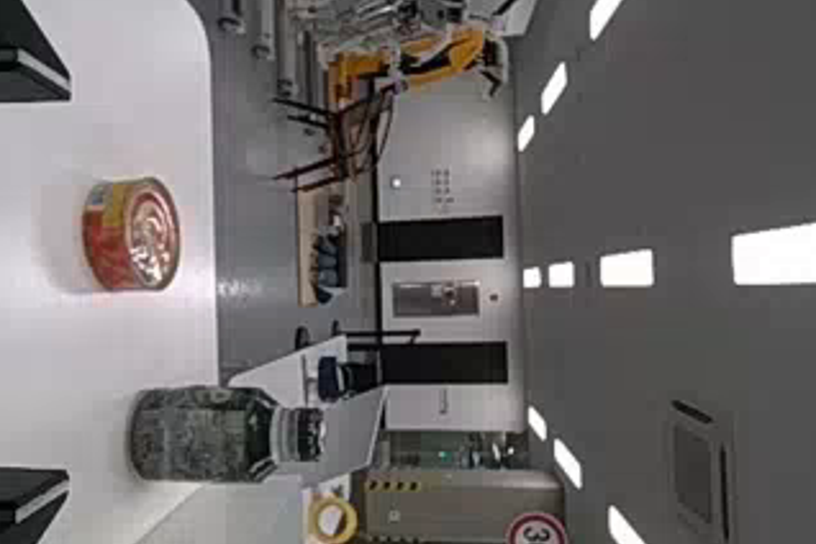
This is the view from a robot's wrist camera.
Input: The bottle width, in centimetres? Tell me briefly.
Output: The breadth of the bottle is about 6.2 cm.
Input: What depth would a depth sensor at the camera report for the bottle, in centimetres? Tell me briefly.
Output: Along the camera's viewing axis, the bottle is 37.5 cm out.
Input: Give me a length estimate for the bottle. I need it in centimetres. Tell me briefly.
Output: Measured end to end, the bottle is approximately 13.3 cm.
